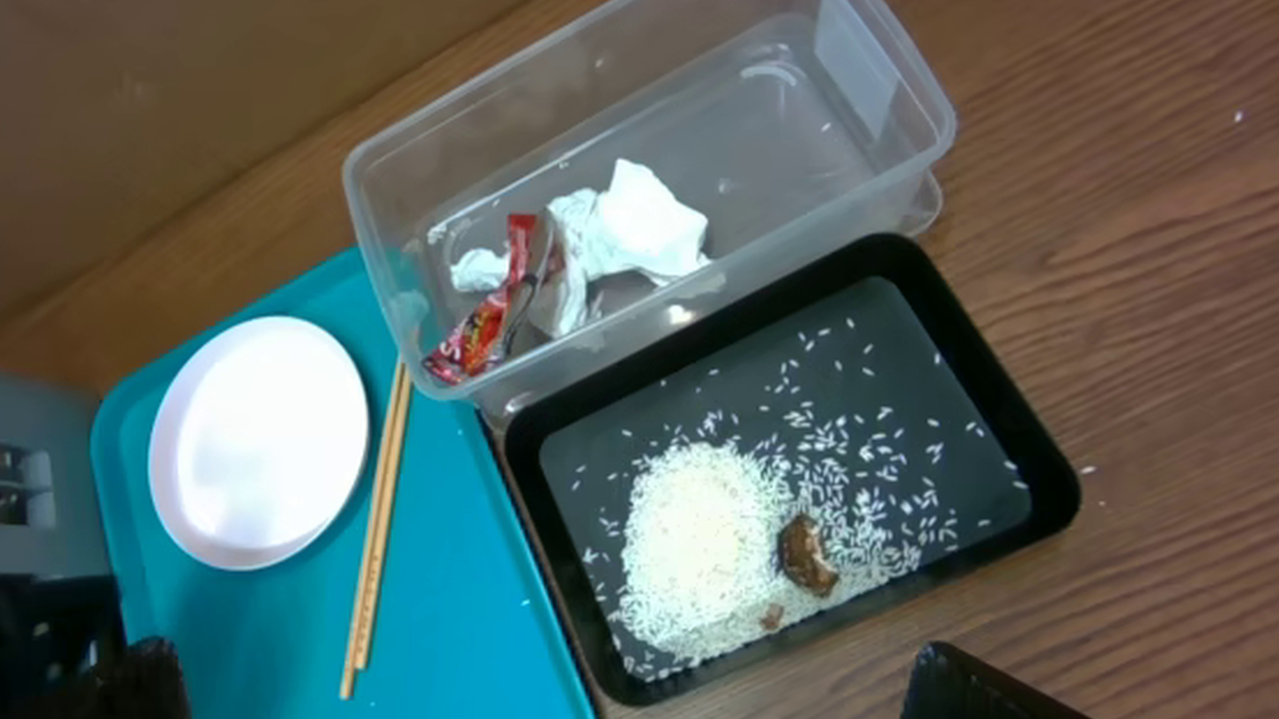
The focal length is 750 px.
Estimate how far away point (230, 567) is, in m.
0.53
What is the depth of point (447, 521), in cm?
50.3
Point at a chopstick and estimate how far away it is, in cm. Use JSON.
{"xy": [371, 572], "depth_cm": 50.8}
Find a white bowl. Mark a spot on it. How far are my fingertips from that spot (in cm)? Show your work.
Where the fingertips would meet: pixel (540, 681), depth ≈ 9.5 cm
White bowl: pixel (257, 451), depth ≈ 56.0 cm
Ahead = object depth - fingertip depth = 56.0 - 9.5 = 46.5 cm
Right of the fingertips ≈ -21.2 cm
Down from the fingertips ≈ 0.0 cm
Straight-line distance = √(ahead² + right² + down²) = √(46.5² + (-21.2)² + 0.0²) = 51.1 cm
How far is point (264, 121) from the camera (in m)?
0.60
